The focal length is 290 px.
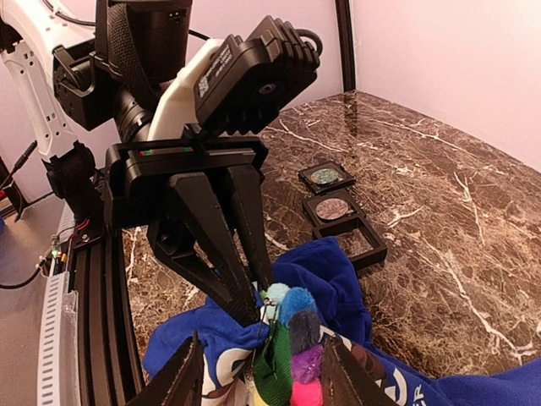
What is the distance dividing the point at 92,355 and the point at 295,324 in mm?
294

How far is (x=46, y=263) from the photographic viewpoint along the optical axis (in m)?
0.404

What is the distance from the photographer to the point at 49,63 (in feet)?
0.686

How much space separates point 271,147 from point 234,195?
0.447m

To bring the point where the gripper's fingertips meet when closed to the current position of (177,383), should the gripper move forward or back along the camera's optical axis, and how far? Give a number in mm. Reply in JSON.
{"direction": "back", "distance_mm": 29}

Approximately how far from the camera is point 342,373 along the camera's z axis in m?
0.069

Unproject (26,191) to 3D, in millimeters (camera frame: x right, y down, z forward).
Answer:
(-617, -30, 581)

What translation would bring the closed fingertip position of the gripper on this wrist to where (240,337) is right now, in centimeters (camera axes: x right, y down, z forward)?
(-1.1, 1.1, 3.3)

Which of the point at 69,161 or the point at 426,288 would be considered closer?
the point at 426,288

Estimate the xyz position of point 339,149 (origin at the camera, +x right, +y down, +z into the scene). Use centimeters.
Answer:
(14.7, -10.3, 53.6)

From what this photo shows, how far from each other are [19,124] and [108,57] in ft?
1.931

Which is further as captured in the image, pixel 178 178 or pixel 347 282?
pixel 347 282

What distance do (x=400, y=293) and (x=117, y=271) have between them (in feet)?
1.218

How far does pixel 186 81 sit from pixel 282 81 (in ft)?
0.148

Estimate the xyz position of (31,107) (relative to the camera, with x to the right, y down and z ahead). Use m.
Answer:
(-0.347, -0.142, 0.322)

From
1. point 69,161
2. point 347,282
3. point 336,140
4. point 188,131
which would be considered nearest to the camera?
point 188,131

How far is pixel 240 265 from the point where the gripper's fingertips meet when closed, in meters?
0.048

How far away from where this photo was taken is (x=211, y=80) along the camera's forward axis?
10.7 cm

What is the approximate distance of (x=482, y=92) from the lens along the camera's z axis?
445 millimetres

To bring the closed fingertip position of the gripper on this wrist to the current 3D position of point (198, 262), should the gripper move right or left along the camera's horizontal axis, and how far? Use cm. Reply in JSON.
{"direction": "left", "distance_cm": 3.8}

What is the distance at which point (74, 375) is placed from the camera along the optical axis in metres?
0.242

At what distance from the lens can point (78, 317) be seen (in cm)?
31.1

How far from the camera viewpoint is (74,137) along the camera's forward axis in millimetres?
392

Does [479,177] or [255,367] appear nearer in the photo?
[255,367]

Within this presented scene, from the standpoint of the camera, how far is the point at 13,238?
48.7cm

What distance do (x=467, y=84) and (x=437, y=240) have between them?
394 millimetres

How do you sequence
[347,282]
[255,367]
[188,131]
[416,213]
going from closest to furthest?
[255,367] → [188,131] → [347,282] → [416,213]
